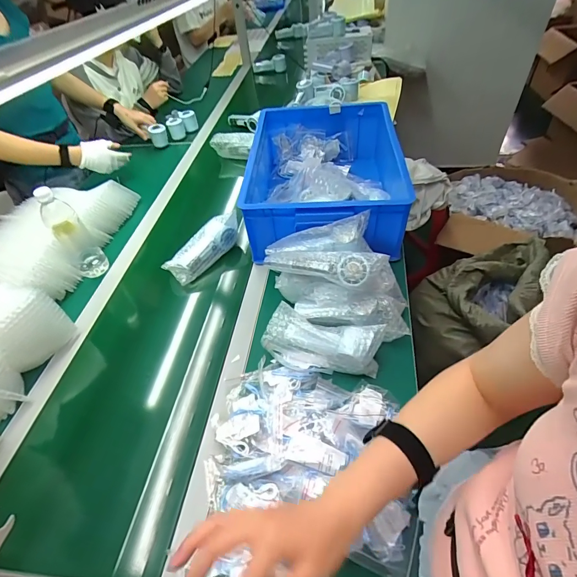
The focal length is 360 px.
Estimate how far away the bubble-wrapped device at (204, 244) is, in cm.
83.5
